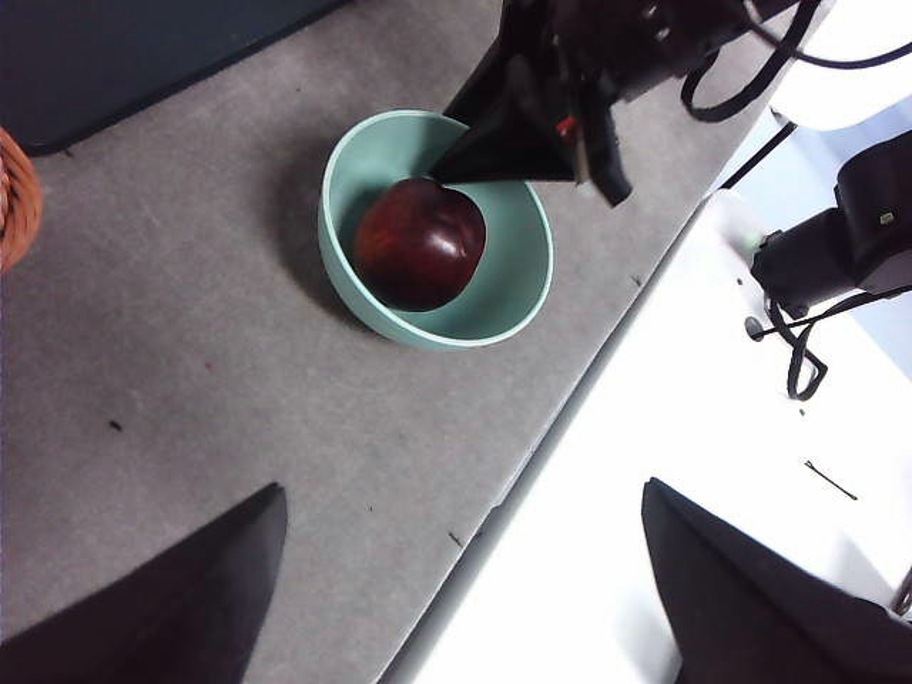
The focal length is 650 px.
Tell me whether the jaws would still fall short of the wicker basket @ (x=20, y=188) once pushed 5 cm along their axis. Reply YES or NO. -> YES
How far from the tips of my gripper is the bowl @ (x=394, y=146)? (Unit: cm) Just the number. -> 24.6
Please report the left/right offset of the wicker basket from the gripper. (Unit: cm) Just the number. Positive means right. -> -14.7
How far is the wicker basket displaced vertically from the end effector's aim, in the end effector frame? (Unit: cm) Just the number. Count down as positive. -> -4.4
